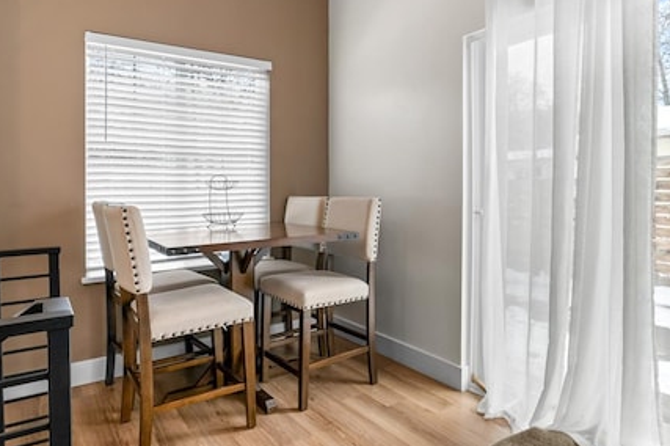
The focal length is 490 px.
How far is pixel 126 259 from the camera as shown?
2063 millimetres

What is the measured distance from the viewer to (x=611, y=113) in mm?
1782

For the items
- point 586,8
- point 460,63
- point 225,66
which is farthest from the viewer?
point 225,66

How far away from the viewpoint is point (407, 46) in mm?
2904

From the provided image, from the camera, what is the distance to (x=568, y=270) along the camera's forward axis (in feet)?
6.52

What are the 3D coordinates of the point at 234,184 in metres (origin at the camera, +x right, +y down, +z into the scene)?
(-0.68, -0.27, 3.38)

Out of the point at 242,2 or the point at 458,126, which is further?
the point at 242,2

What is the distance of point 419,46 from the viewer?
2810mm

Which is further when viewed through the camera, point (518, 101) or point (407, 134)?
point (407, 134)

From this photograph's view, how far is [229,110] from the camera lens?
331 centimetres

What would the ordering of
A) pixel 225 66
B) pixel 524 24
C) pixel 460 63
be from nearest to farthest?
1. pixel 524 24
2. pixel 460 63
3. pixel 225 66

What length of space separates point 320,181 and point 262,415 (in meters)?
1.75

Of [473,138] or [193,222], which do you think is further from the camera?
[193,222]

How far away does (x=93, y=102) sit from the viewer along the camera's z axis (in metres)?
2.86

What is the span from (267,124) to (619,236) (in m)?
2.37

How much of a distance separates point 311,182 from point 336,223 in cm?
69

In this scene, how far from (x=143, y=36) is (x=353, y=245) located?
1759 millimetres

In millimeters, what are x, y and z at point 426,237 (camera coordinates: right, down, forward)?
(530, 81, 2843)

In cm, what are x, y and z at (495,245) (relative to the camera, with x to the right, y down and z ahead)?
(78, 11, 238)

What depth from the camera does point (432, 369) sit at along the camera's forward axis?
9.31 ft

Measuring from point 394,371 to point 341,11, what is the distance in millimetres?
2472

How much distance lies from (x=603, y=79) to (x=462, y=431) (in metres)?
1.61

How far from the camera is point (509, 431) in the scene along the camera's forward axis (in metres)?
2.24
